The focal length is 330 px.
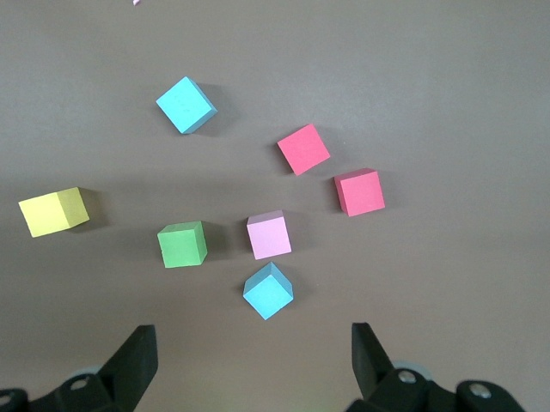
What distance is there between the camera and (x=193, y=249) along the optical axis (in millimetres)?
529

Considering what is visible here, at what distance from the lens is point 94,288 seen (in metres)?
0.604

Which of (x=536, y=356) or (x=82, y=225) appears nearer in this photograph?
(x=82, y=225)

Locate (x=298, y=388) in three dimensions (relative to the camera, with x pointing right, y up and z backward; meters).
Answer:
(0.043, -0.358, -0.652)

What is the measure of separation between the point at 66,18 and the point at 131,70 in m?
0.121

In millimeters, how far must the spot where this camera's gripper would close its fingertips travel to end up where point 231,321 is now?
488

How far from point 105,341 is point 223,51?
56.7 cm

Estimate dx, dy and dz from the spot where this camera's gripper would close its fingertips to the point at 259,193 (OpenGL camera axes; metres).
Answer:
(-0.019, 0.084, -0.412)

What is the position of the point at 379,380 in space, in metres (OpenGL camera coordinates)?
(0.035, -0.060, -0.113)

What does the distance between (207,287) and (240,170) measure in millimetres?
222

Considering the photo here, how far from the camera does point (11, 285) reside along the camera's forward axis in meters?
0.598

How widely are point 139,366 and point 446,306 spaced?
63.0cm

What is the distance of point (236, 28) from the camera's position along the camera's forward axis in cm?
52.2

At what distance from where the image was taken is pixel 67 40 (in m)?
0.521

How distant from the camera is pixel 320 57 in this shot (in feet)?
1.750

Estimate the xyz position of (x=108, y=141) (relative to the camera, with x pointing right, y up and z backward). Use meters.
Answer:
(-0.281, 0.111, -0.552)

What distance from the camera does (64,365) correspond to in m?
0.632

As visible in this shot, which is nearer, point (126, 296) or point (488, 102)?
point (488, 102)

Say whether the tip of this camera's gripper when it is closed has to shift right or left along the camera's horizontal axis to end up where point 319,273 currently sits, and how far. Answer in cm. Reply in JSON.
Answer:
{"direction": "right", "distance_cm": 8.8}

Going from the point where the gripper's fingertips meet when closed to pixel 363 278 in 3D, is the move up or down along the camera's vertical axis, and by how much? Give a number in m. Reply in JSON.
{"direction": "down", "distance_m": 0.071}

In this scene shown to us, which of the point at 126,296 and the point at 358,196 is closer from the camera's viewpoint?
the point at 358,196

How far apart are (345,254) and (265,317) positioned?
17.9 cm

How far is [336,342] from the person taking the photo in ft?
2.079

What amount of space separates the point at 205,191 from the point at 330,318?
32.8 cm

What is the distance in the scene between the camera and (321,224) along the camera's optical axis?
23.18 inches
